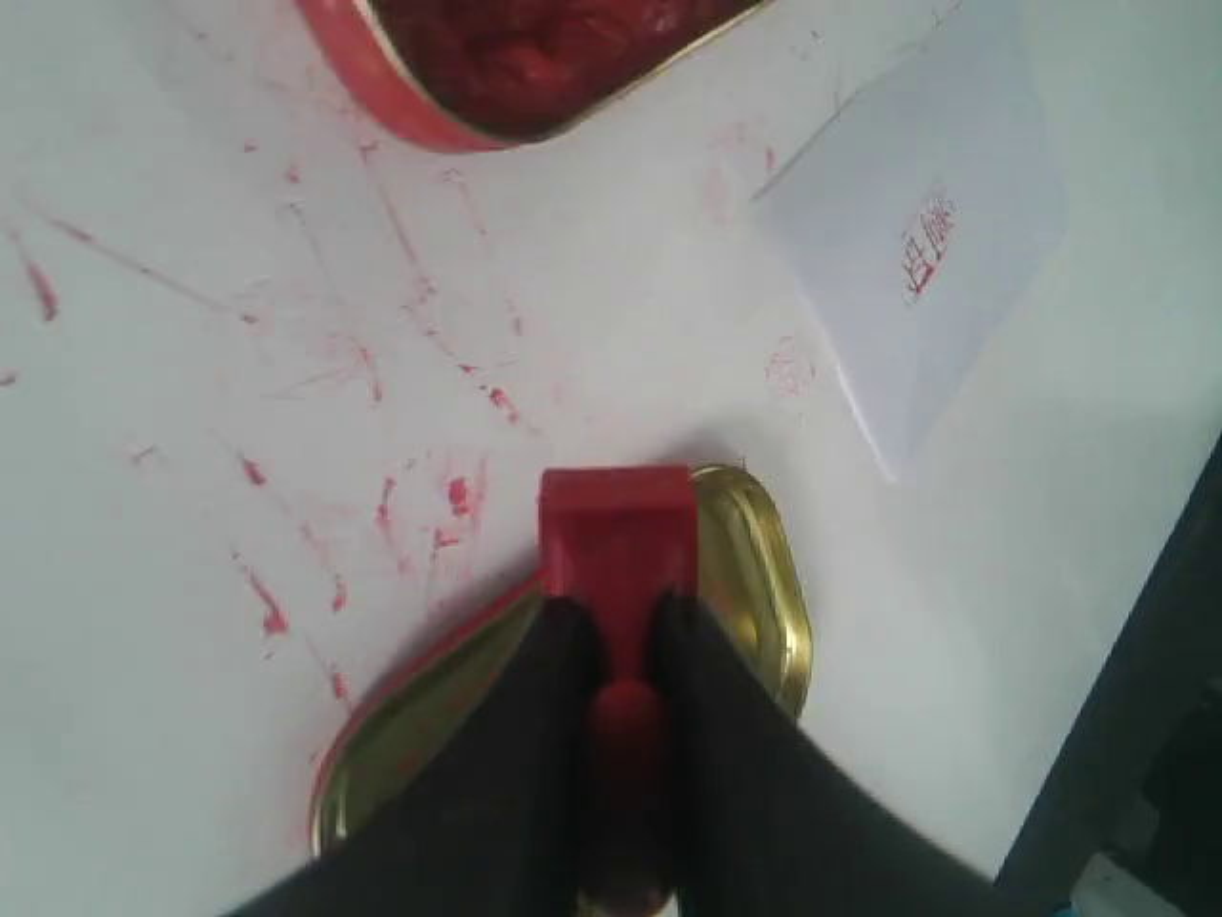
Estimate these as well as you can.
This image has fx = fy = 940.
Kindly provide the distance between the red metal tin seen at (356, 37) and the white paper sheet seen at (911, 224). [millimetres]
185 mm
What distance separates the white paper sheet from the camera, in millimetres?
284 mm
